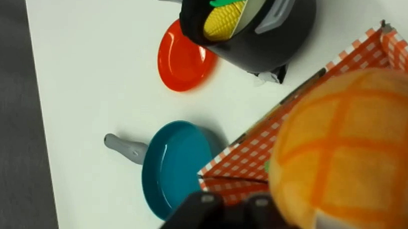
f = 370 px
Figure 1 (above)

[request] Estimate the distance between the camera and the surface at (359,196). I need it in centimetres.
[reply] 9.6
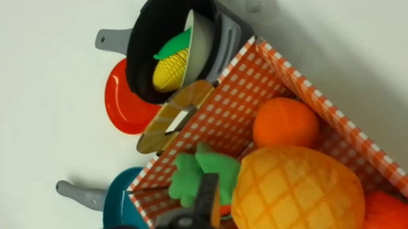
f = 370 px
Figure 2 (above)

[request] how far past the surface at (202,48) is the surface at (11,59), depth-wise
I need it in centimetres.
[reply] 33.2
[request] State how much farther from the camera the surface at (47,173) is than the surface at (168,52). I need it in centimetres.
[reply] 20.1
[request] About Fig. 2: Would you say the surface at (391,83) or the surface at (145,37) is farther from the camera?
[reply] surface at (145,37)
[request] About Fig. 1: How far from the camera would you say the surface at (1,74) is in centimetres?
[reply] 138.9
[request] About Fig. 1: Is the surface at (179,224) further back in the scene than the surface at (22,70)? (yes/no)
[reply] no
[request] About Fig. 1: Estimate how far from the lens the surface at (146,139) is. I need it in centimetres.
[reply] 52.2
